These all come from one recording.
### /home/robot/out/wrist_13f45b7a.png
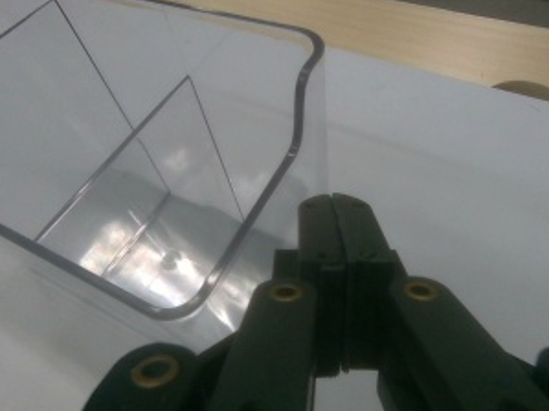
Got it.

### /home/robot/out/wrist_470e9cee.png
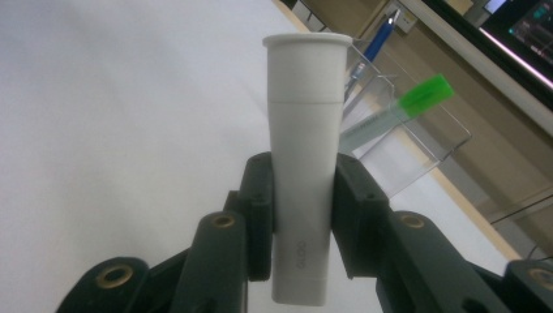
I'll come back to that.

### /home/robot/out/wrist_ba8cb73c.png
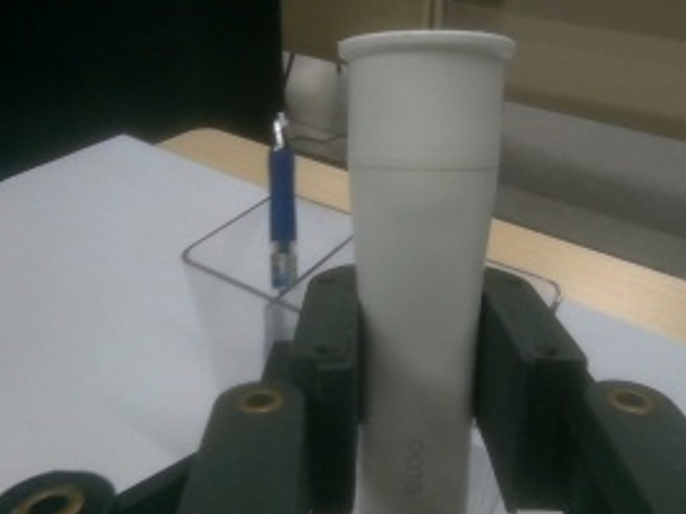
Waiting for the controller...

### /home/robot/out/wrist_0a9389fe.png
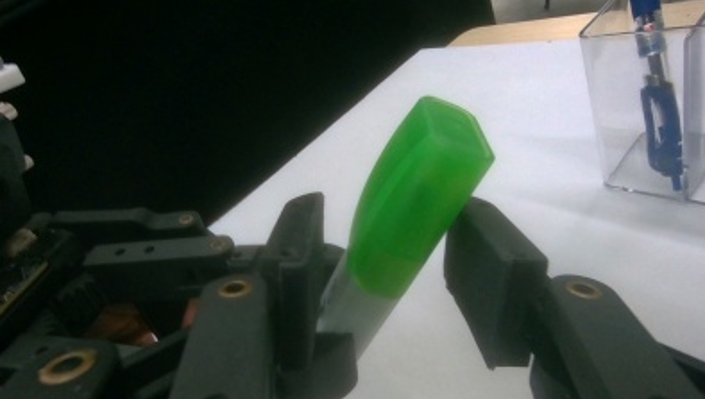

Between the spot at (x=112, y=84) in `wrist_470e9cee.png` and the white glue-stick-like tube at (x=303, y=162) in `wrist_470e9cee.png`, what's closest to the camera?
the white glue-stick-like tube at (x=303, y=162) in `wrist_470e9cee.png`
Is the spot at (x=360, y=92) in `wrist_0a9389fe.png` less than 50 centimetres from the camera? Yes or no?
no
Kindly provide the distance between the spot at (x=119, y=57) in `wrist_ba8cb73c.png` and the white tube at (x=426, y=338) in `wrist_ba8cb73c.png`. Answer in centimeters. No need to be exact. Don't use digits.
one hundred seventeen centimetres
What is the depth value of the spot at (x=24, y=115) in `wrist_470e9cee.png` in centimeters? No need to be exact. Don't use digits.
seventeen centimetres
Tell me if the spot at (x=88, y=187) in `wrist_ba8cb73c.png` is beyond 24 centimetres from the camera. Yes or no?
yes
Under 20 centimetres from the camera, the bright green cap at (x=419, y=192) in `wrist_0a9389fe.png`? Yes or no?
yes
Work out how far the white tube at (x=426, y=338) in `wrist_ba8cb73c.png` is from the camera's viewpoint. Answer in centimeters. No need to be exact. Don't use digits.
eight centimetres
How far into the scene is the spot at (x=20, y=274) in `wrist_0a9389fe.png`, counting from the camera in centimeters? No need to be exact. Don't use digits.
eleven centimetres
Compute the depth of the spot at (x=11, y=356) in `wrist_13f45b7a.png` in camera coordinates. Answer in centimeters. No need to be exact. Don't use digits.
sixteen centimetres
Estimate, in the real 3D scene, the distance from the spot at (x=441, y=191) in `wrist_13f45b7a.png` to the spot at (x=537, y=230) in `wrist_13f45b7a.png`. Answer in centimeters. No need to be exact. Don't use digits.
four centimetres
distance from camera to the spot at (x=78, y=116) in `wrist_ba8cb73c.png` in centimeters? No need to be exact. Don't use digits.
one hundred six centimetres
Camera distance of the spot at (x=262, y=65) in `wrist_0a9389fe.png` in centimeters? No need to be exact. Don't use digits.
ninety-four centimetres
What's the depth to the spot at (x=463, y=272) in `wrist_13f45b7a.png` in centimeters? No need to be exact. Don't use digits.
fifteen centimetres
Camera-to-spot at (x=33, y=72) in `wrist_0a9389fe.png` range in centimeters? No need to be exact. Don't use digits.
seventy-two centimetres
